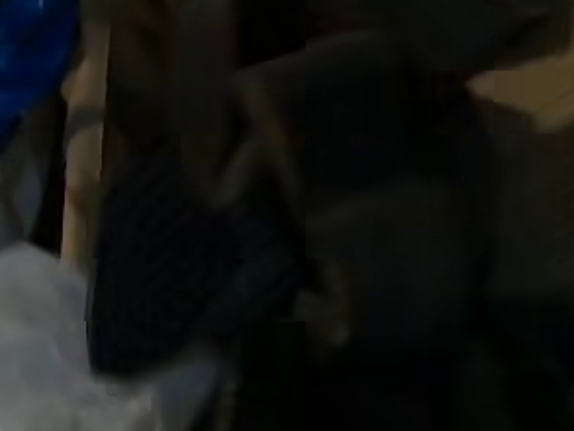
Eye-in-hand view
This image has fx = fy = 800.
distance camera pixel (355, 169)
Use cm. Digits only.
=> 9.8
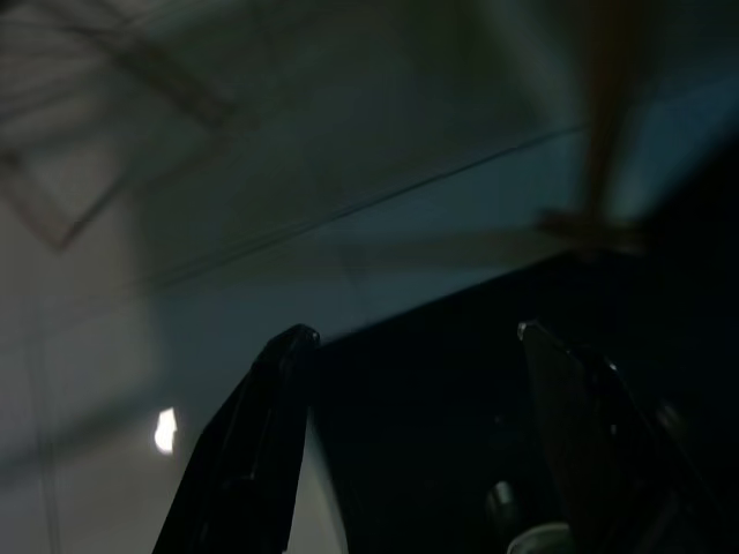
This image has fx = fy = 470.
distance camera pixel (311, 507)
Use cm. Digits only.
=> 64.1
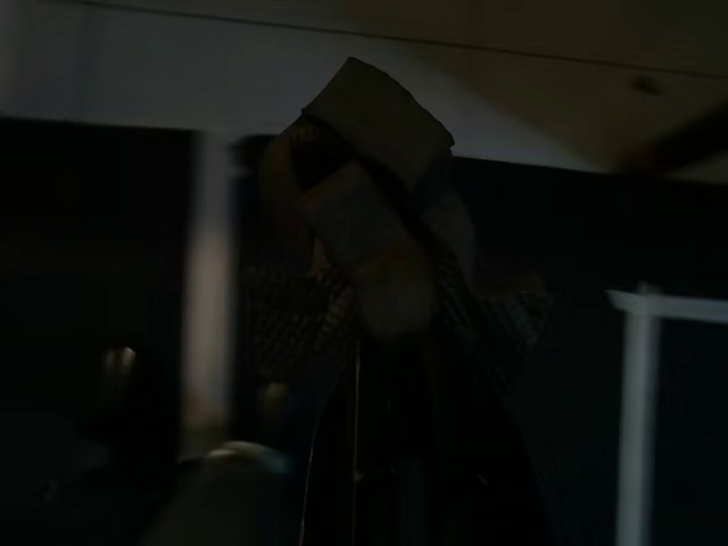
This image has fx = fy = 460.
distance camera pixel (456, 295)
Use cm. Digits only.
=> 8.5
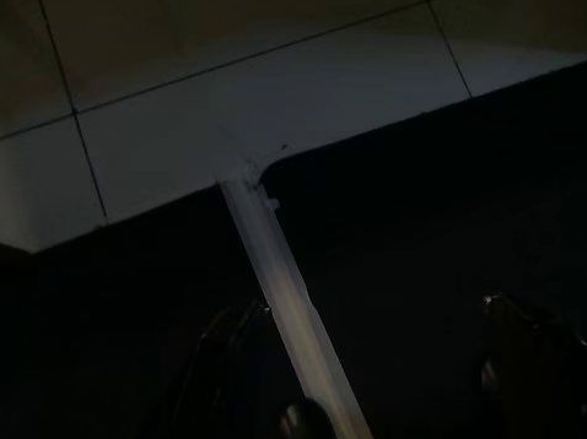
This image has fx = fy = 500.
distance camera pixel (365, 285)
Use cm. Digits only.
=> 68.9
